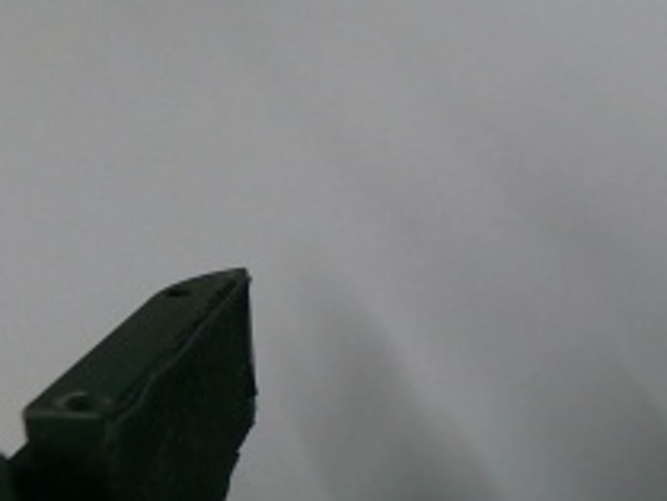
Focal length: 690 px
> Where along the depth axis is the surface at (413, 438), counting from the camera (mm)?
132 mm
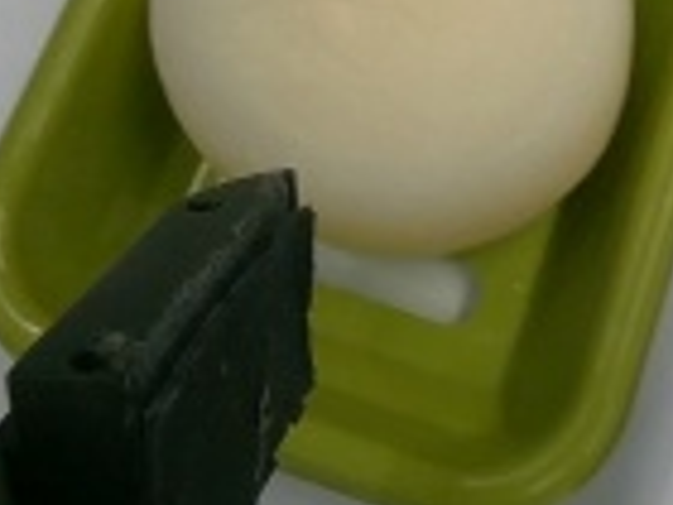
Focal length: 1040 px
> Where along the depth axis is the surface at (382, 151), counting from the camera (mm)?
135 mm
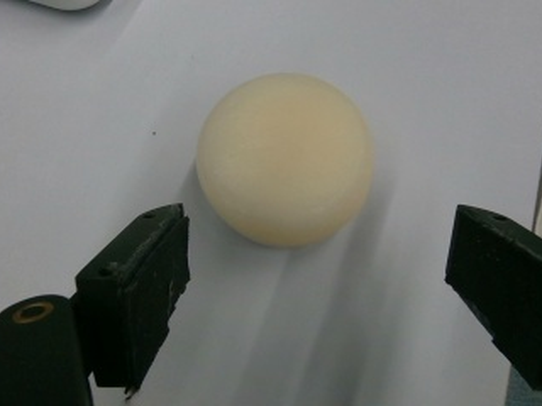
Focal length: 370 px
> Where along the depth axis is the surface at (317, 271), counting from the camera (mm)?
149 mm
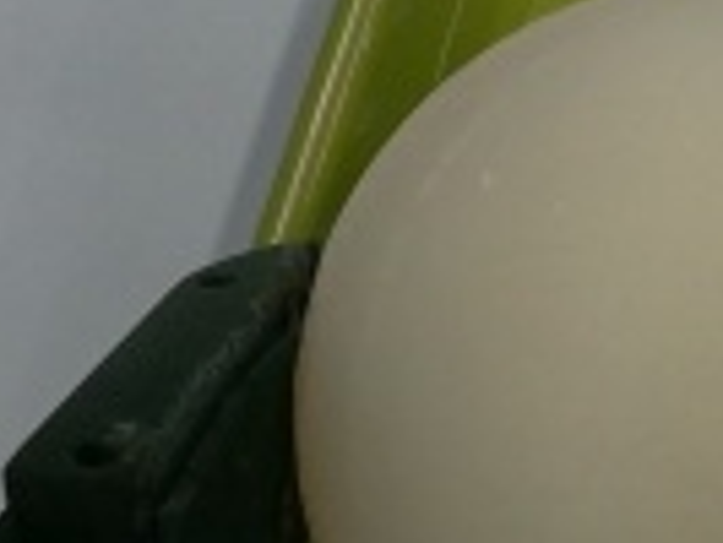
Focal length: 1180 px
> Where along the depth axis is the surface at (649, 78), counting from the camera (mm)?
76 mm
